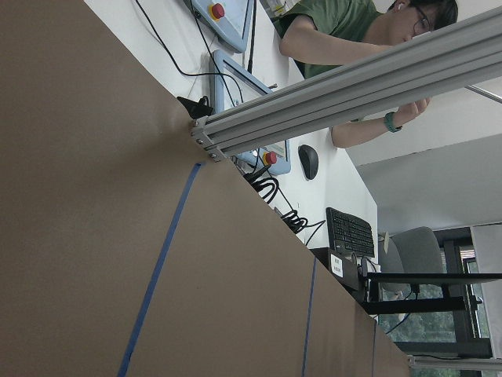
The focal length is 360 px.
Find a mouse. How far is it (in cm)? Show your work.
Pixel: (309, 159)
Opposite edges: (305, 144), (313, 177)
Size in pixels = √((313 − 305)² + (177 − 144)²) = 34 px
Physical size ≈ 10.3 cm
Distance = focal length × physical size ÷ size in pixels = 360 × 10.3 ÷ 34 = 109.1 cm
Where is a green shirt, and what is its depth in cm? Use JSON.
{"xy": [342, 19], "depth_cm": 120.6}
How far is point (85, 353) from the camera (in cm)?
34.1
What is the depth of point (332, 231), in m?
1.168
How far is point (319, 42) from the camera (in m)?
1.062
